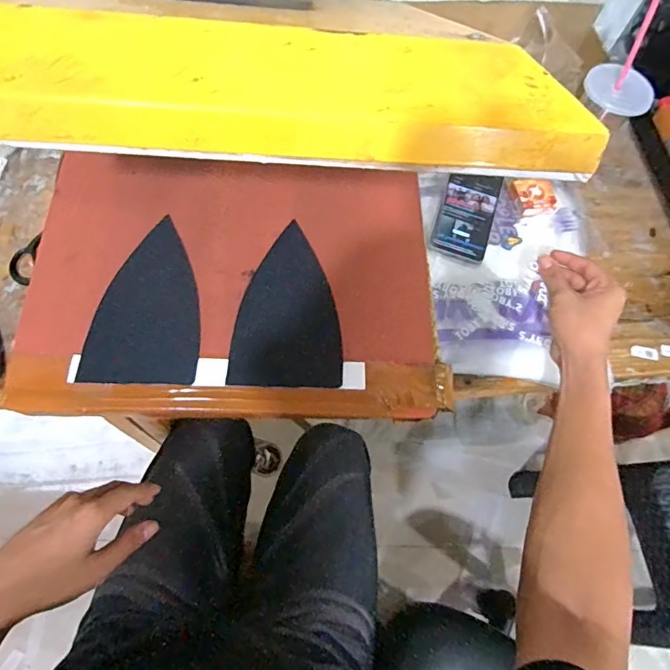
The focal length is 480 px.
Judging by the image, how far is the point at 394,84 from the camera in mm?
208

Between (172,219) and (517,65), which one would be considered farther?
(172,219)

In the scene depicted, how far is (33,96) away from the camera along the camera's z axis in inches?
7.38

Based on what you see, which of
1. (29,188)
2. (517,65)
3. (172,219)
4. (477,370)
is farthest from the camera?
(29,188)

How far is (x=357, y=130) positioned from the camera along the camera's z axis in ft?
0.68

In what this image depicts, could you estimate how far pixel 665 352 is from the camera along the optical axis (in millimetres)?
618

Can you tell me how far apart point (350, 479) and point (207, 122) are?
0.59 metres

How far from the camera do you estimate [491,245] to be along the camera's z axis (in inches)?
25.76

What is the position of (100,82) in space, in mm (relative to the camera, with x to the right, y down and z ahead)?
(-99, -107, 191)

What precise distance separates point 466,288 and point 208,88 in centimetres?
48.6

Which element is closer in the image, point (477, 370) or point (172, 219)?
point (172, 219)

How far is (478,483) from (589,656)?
91.0 cm

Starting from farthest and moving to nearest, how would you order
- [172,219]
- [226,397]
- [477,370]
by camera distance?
[477,370] → [172,219] → [226,397]

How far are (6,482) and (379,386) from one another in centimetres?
113.4

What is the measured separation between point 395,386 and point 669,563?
2.338ft

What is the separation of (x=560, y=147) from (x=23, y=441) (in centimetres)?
127.7

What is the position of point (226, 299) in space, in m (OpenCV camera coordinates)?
(-0.103, -0.034, 0.442)

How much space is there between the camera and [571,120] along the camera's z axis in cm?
21.8

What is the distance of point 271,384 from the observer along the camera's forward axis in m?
0.42

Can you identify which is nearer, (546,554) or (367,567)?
(546,554)

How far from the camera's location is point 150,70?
0.638 ft

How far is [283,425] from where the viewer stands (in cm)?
125.0

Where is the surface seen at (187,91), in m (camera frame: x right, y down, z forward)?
(-0.063, -0.105, 0.197)
